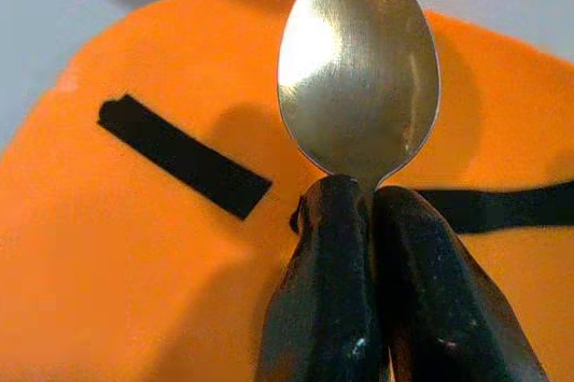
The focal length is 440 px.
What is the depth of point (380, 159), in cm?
11.6
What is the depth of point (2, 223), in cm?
13.6
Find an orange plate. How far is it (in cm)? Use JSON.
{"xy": [131, 288], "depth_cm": 12.7}
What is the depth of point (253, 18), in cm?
17.7
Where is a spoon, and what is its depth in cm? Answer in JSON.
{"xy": [359, 70], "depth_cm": 11.5}
